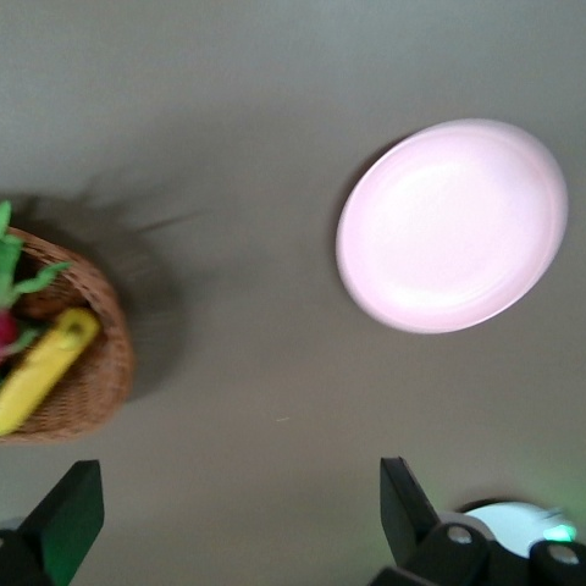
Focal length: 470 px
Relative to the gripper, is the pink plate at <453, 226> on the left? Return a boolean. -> False
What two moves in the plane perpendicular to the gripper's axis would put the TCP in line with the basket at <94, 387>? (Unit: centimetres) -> The gripper should go 17.3 cm left and 7.6 cm down.
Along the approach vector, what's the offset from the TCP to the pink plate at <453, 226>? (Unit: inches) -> Something like 11.1 in.
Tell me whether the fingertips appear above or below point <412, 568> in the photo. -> The fingertips appear above point <412, 568> in the photo.
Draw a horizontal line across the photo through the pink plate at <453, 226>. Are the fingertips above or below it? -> The fingertips appear below the pink plate at <453, 226> in the photo.
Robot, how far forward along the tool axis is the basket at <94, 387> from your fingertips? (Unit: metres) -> About 0.326 m along the axis.
